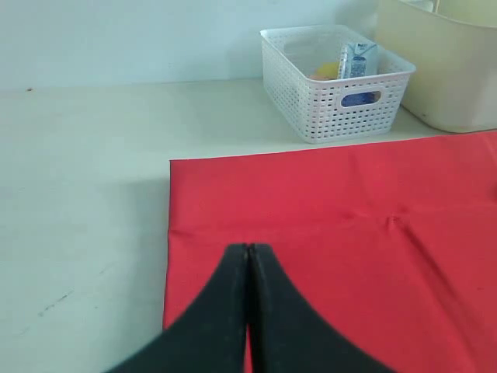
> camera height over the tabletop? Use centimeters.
around 26.3 cm
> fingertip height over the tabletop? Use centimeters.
around 16.7 cm
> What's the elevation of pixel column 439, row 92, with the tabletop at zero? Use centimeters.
around 5.6 cm
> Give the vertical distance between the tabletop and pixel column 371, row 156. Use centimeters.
around 1.9 cm
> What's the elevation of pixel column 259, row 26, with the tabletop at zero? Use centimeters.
around 8.7 cm
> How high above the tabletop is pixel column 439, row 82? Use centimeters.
around 6.9 cm
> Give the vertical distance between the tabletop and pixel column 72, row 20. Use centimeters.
around 10.6 cm
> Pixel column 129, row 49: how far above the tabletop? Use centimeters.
around 5.9 cm
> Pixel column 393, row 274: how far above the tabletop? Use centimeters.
around 0.0 cm
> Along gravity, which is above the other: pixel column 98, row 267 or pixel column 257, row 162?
pixel column 257, row 162
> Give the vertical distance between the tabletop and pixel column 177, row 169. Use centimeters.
around 2.7 cm
